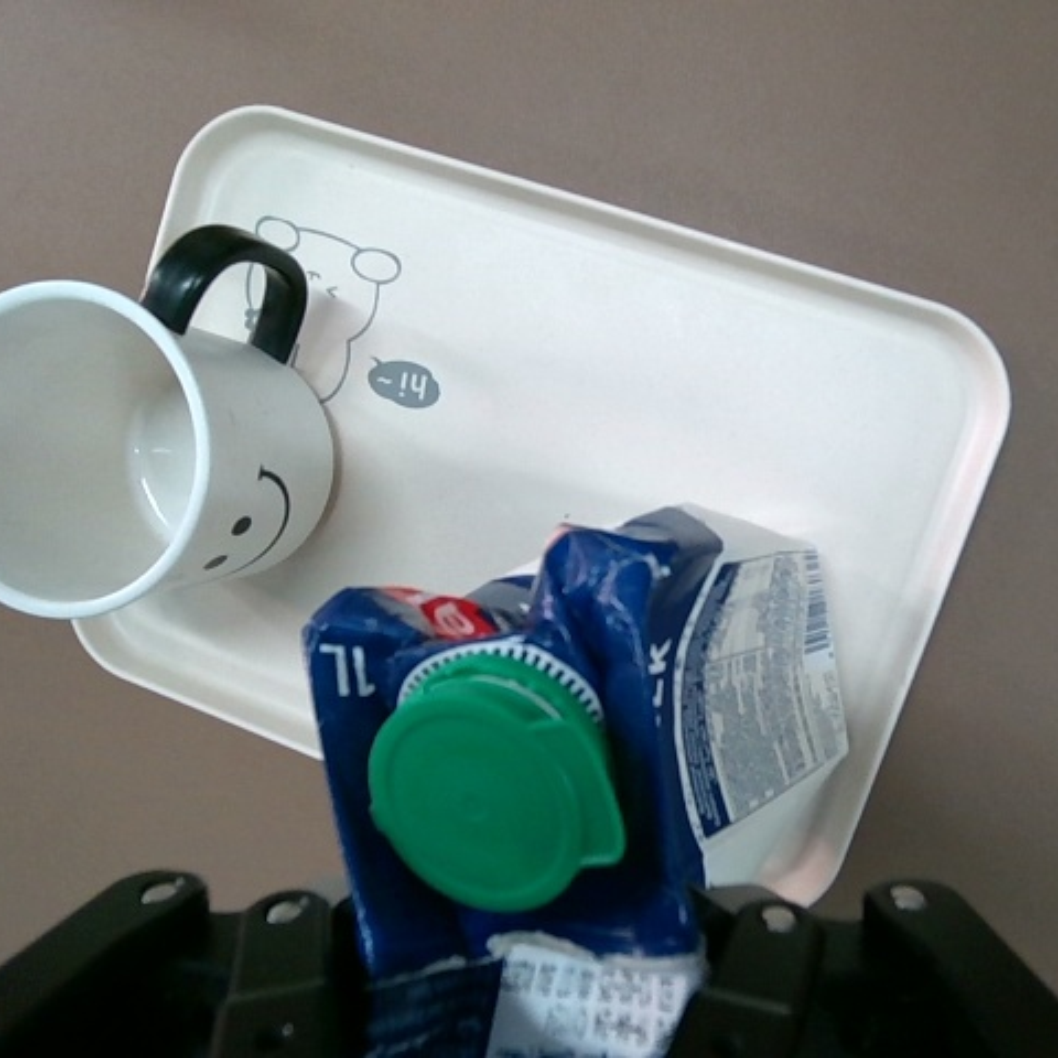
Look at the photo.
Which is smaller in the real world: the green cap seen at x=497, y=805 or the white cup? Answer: green cap
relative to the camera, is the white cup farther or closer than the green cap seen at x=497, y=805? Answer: farther
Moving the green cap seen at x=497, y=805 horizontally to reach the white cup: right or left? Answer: left
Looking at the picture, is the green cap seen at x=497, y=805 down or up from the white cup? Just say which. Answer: down
